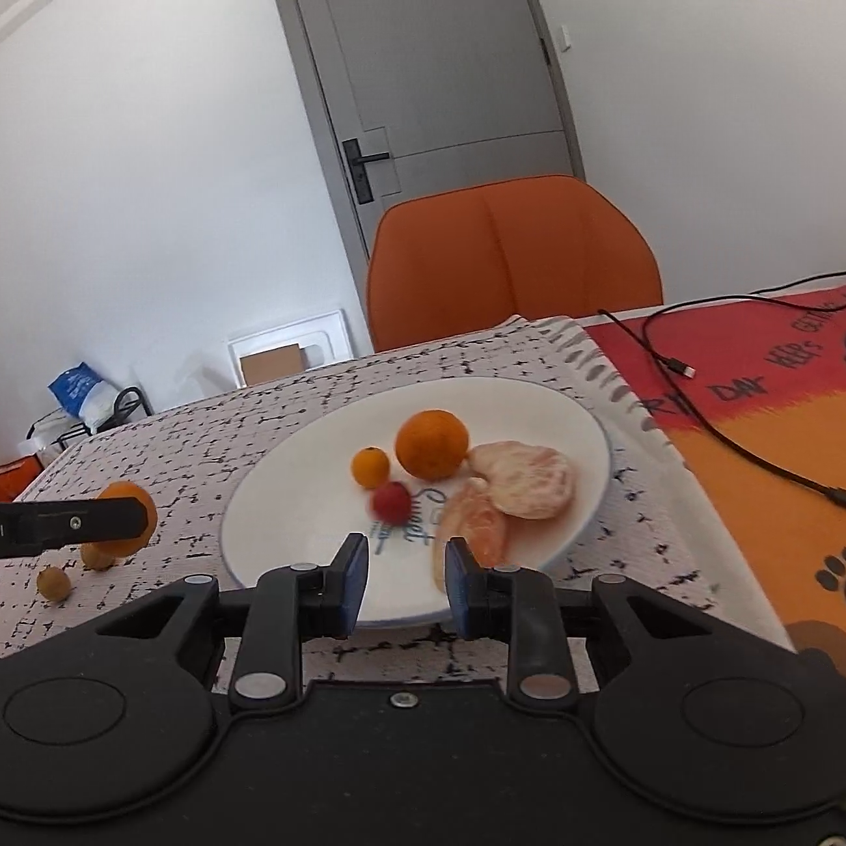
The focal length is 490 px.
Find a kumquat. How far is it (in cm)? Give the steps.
Position in the image: (369, 467)
Edges: (353, 478), (388, 457)
Span in pixels = √((388 - 353)² + (478 - 457)²) = 41 px
Real span ≈ 2.5 cm
Depth = focal length · real span / span in pixels = 490 · 2.5 / 41 = 29.9 cm
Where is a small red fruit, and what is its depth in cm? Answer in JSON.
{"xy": [392, 500], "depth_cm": 26.3}
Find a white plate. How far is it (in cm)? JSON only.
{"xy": [287, 515], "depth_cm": 27.7}
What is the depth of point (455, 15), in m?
1.212
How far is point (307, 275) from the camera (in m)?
1.670
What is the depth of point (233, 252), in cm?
162.5
